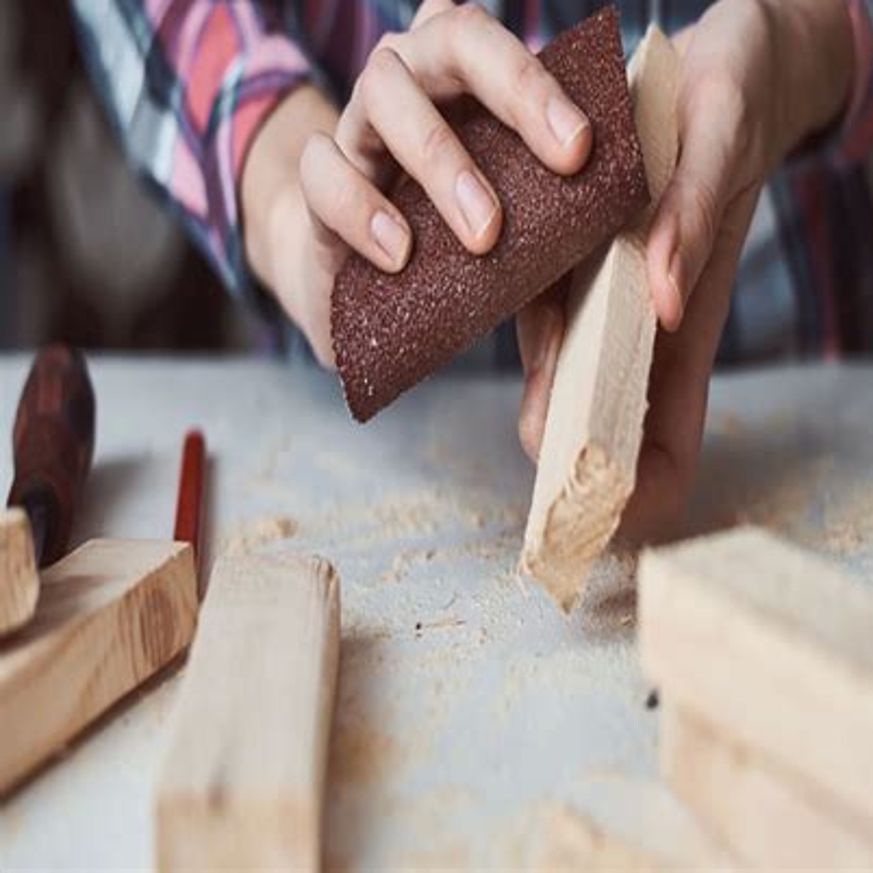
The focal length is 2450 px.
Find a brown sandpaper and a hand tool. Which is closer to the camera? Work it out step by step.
Brown sandpaper: at (528, 237), depth ≈ 75.1 cm
Hand tool: at (53, 446), depth ≈ 84.9 cm
Comparison: 75.1 < 84.9
Answer: brown sandpaper
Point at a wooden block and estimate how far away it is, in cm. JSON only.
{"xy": [604, 365], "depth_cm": 72.0}
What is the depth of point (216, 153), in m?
0.967
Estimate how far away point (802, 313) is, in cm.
108.4
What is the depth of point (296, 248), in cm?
89.9
